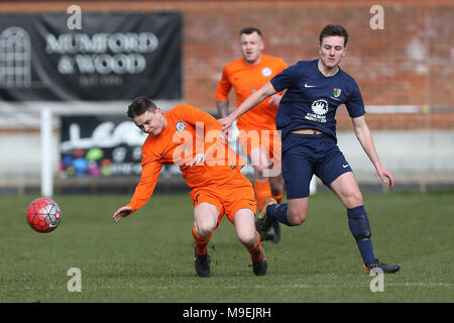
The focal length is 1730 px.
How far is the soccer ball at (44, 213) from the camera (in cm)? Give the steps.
Edge pixels: (26, 215), (62, 215)
Physical size ≈ 31.2 cm
Size in the image = 62 - 26 = 36 px
Distance = focal length × physical size / size in the image = 1730 × 31.2 / 36 = 1499.3 cm
